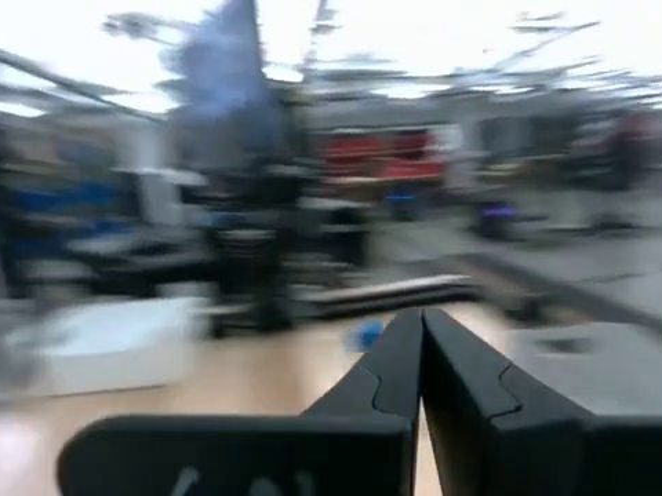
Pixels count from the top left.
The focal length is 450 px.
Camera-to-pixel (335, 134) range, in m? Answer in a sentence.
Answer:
Pixel (335, 134) sits about 4.98 m away.
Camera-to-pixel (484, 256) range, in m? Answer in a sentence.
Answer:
Pixel (484, 256) sits about 4.49 m away.
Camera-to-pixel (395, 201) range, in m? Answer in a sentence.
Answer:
Pixel (395, 201) sits about 5.05 m away.
